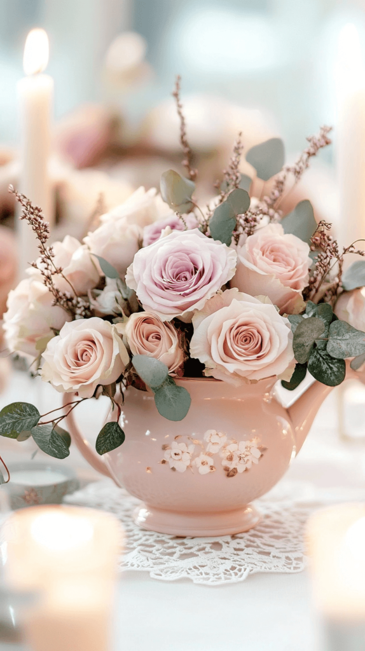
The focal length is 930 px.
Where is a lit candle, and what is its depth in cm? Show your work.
Pixel: (35, 138)
Opposite edges: (21, 275), (37, 29)
Apparent size = √((37 - 21)² + (275 - 29)²) = 247 px
Physical size ≈ 21.4 cm
Depth = focal length × physical size / apparent size = 930 × 21.4 / 247 = 80.6 cm
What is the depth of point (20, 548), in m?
0.648
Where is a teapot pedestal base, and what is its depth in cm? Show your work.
Pixel: (197, 521)
Opposite edges: (135, 520), (258, 521)
Apparent size = √((258 - 135)² + (521 - 520)²) = 123 px
Physical size ≈ 9.0 cm
Depth = focal length × physical size / apparent size = 930 × 9.0 / 123 = 68.0 cm
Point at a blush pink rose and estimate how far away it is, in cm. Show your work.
Pixel: (180, 273)
Opposite edges: (136, 291), (234, 252)
Apparent size = √((234 - 136)² + (291 - 252)²) = 105 px
Physical size ≈ 7.0 cm
Depth = focal length × physical size / apparent size = 930 × 7.0 / 105 = 62.0 cm
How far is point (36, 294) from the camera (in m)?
0.677
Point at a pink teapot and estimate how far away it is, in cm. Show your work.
Pixel: (205, 452)
Opposite edges: (114, 481), (357, 374)
Apparent size = √((357 - 114)² + (481 - 374)²) = 266 px
Physical size ≈ 18.5 cm
Depth = focal length × physical size / apparent size = 930 × 18.5 / 266 = 64.7 cm
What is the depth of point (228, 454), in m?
0.639
